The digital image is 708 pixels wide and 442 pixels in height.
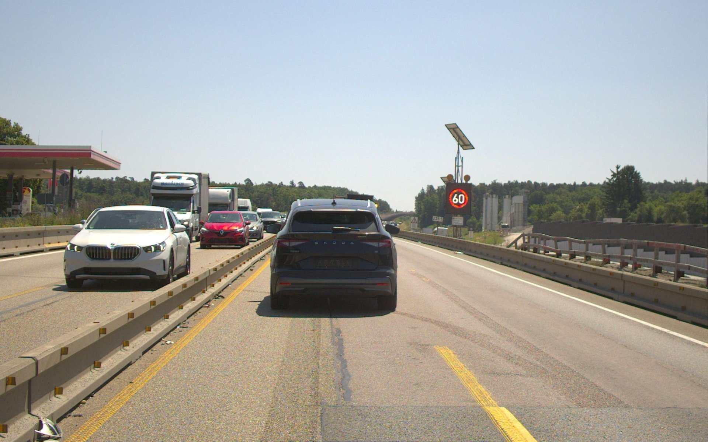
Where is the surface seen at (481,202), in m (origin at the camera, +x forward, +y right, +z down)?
(65.97, 6.80, -0.75)

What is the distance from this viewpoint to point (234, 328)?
15700 millimetres

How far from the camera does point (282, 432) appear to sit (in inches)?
335

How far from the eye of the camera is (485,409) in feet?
31.4

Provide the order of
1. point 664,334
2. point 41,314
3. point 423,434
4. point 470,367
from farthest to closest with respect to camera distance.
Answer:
point 41,314 > point 664,334 > point 470,367 > point 423,434

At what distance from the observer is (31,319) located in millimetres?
16650

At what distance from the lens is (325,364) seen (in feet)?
39.6

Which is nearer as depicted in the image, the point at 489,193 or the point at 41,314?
the point at 41,314

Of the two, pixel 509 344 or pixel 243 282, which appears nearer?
pixel 509 344

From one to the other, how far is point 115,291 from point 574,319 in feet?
27.8

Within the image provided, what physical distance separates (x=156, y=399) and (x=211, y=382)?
3.24ft

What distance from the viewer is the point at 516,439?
8313 millimetres

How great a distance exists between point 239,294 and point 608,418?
12.8 m

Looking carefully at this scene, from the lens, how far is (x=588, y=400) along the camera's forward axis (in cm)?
1007

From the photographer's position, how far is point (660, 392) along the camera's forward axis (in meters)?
10.5

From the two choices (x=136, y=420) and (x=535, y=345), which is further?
(x=535, y=345)

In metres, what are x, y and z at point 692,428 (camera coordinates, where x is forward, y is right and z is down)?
(8.85, 2.39, 1.48)

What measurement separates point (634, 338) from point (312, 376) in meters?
5.53

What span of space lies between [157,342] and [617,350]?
4946mm

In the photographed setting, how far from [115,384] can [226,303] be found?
9312mm

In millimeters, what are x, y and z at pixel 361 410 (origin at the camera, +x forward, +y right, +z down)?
(9394, 75, 1432)

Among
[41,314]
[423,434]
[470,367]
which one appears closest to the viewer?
[423,434]

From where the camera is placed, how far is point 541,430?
8687 millimetres
